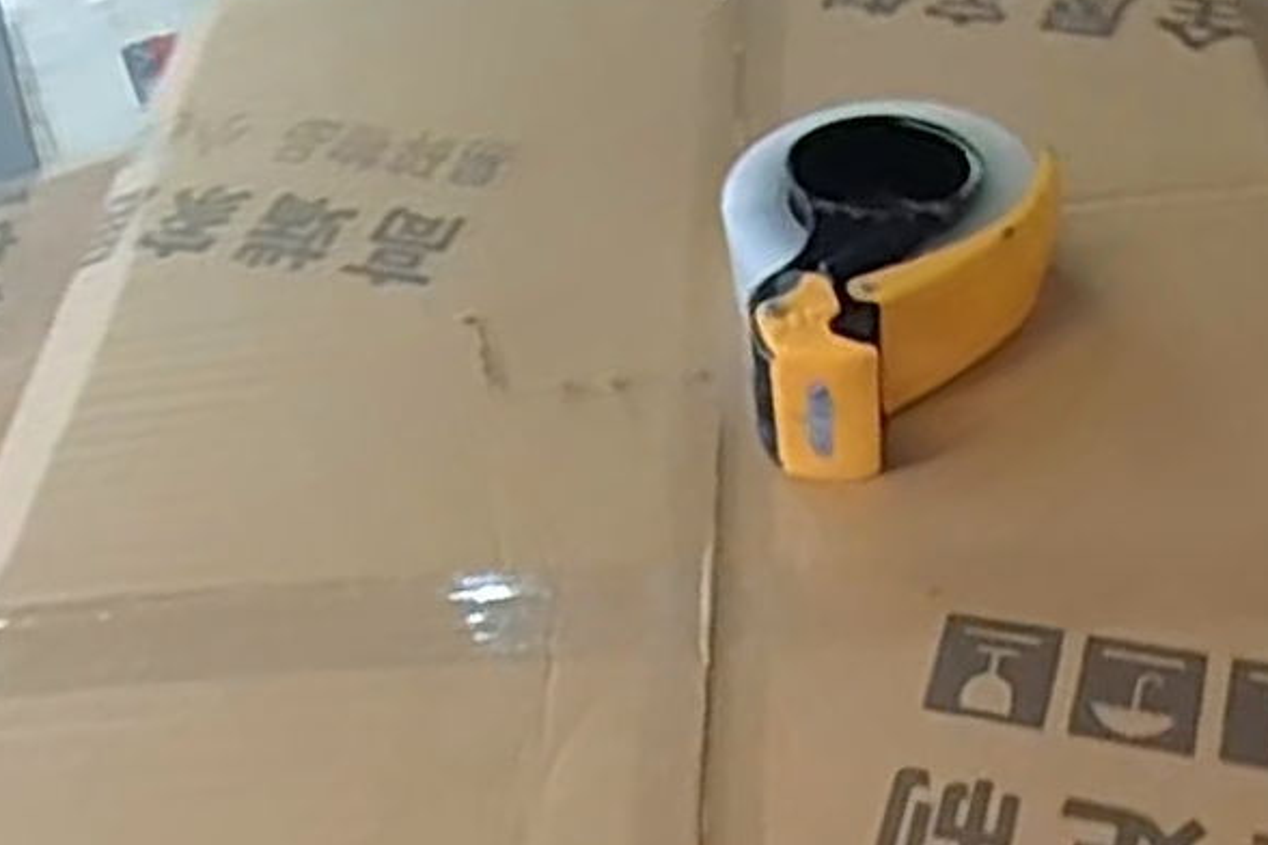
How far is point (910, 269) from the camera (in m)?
0.59
